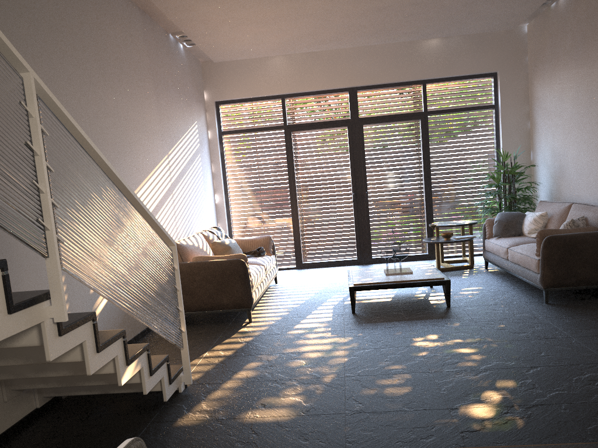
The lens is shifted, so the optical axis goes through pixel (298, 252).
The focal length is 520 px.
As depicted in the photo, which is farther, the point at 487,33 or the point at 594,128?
the point at 487,33

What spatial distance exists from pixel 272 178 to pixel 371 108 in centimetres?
200

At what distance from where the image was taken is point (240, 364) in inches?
163

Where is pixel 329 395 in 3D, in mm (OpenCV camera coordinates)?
(196, 935, 3367)

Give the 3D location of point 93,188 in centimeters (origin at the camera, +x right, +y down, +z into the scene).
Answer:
(-98, -31, 246)

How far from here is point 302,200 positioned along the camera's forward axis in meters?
8.75

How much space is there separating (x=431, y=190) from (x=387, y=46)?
2391 millimetres

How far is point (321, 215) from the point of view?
8.75m

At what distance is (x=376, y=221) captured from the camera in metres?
8.69

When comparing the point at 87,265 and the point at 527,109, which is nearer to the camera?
the point at 87,265

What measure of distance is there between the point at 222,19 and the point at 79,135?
4.37 metres

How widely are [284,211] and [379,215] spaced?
1616mm

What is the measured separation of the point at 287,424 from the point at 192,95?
6.02 m

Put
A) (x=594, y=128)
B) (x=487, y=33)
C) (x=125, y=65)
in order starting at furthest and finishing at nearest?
(x=487, y=33)
(x=594, y=128)
(x=125, y=65)

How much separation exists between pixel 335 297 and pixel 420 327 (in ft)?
5.74

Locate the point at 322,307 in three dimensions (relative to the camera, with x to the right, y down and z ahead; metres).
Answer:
(0.26, 0.63, 5.85)

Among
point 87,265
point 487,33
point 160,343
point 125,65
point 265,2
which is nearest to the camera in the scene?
point 87,265

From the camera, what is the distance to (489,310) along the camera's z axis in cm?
511

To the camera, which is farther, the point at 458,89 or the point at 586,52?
the point at 458,89

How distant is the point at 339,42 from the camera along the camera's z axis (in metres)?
7.53

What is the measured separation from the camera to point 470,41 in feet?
26.4

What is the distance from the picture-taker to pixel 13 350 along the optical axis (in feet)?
8.16

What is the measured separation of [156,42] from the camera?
6.33 m
